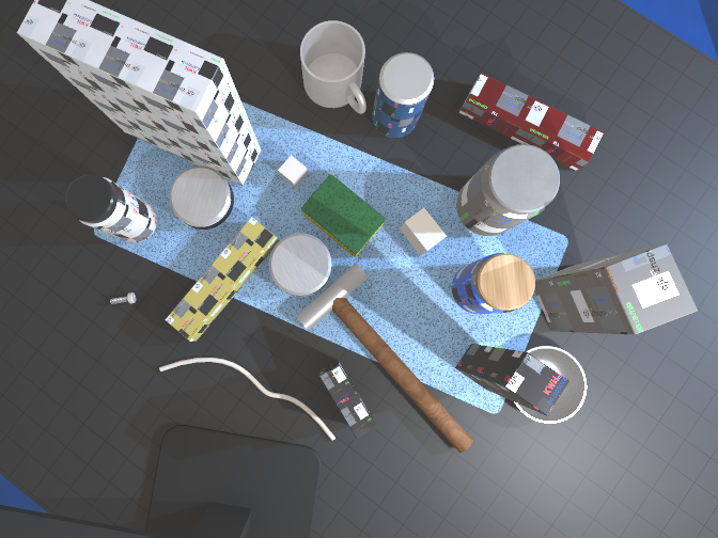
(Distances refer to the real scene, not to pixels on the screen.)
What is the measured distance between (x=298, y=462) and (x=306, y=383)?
10.4 centimetres

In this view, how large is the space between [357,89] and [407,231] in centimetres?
19.9

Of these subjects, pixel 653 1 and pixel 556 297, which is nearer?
pixel 556 297

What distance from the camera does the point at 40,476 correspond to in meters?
0.671

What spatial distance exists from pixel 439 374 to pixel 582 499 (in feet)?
0.802

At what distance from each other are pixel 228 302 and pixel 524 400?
1.310 ft

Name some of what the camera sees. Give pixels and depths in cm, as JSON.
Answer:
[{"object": "box", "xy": [347, 399], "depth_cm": 62.9}, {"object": "can", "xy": [201, 198], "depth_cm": 68.7}]

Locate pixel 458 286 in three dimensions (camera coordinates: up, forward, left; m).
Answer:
(-0.023, 0.682, -0.128)

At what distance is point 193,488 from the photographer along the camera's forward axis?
2.204 ft

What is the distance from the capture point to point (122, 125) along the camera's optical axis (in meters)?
0.683

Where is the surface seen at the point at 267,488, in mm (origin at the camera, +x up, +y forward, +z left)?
(-293, 677, 122)

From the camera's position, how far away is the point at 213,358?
696 millimetres

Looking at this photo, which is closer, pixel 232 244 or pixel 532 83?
pixel 232 244

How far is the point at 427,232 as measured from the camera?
2.243ft

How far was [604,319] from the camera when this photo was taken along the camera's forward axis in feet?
1.911

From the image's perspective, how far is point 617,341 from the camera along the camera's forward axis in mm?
733

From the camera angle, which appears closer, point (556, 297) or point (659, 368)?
point (556, 297)

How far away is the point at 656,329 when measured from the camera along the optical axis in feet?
2.420
